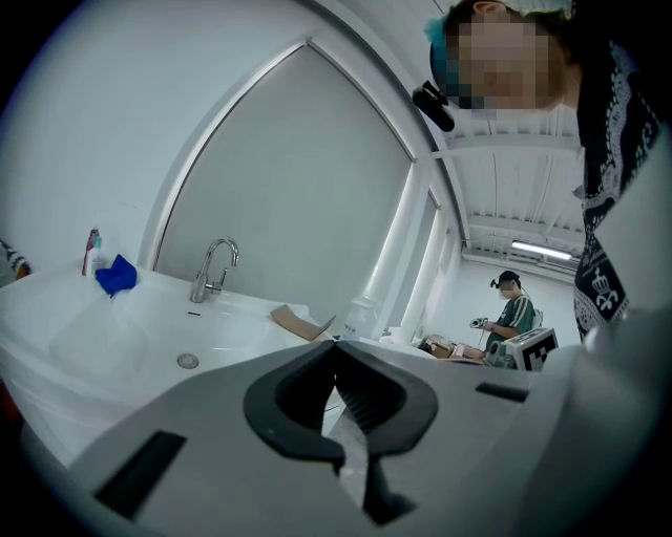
Of the point at <281, 178> and the point at <445, 288>, nearest the camera position is the point at <281, 178>.
The depth of the point at <337, 129> is ninety-three centimetres.
Measured from the camera, the farther of the point at <365, 168> and the point at <369, 295> is the point at <369, 295>.
Depth-wise, of the point at <465, 260> and the point at <336, 230>, the nearer is the point at <336, 230>.
The distance of the point at <365, 168> from the point at <336, 230> is about sixty centimetres.
